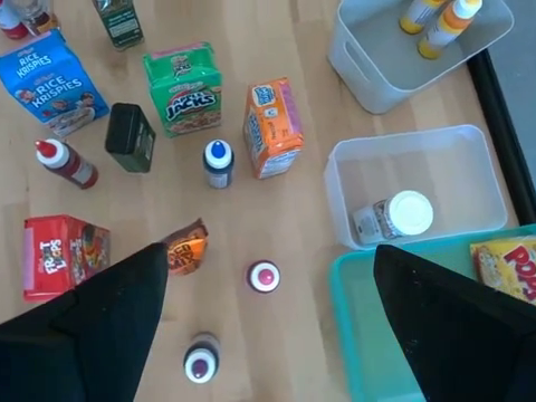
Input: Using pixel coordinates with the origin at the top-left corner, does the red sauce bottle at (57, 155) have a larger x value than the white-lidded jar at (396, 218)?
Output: no
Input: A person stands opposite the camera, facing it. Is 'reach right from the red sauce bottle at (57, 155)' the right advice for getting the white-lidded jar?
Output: no
